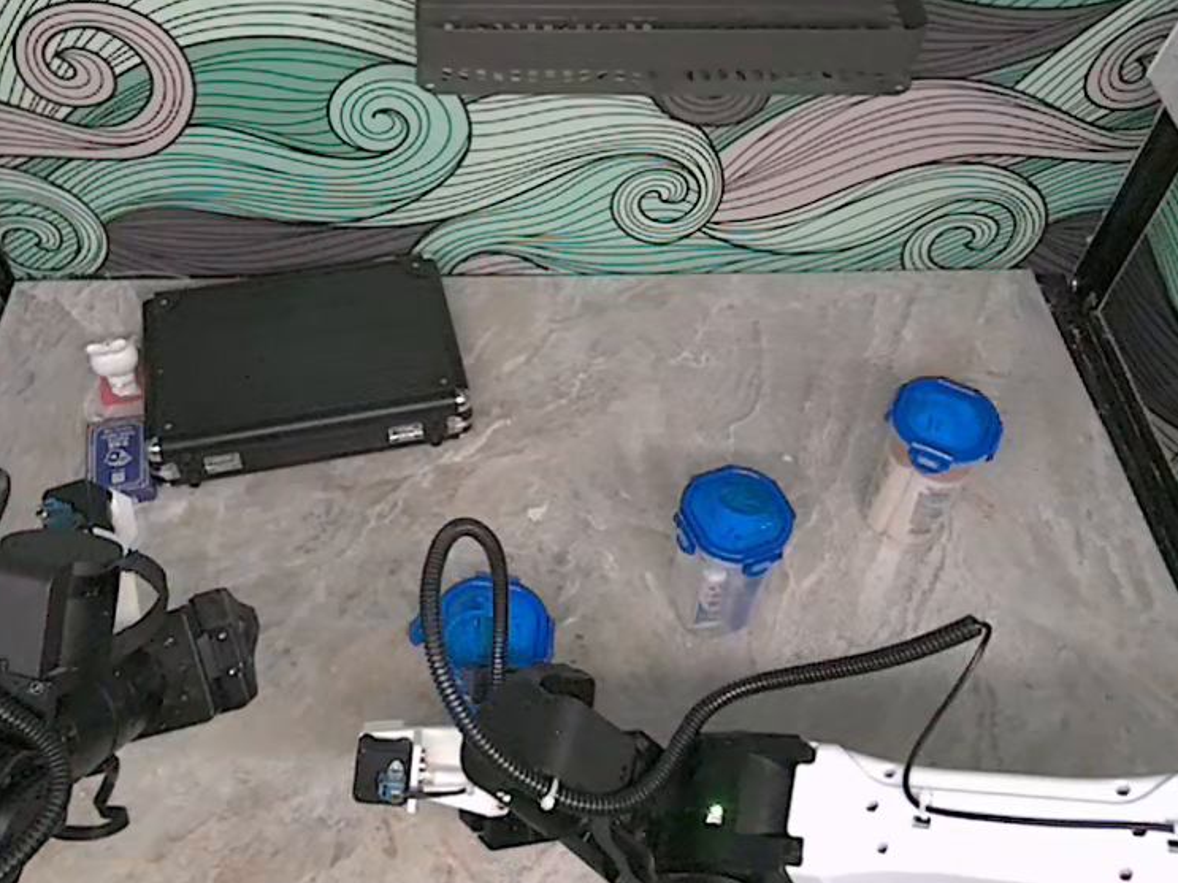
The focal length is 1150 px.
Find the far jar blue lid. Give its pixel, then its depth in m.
(945, 425), 0.936 m
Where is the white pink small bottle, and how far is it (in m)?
(111, 408), 1.124 m
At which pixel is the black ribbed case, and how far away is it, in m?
(367, 360), 1.066 m
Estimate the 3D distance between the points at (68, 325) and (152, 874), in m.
0.584
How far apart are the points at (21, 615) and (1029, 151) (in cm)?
106.8
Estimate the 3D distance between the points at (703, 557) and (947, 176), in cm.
54.7
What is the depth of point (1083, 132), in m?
1.140
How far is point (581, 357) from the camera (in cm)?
117.3
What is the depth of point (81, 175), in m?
1.173
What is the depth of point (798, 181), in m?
1.187
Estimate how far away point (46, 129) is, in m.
1.149
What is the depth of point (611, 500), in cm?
106.1
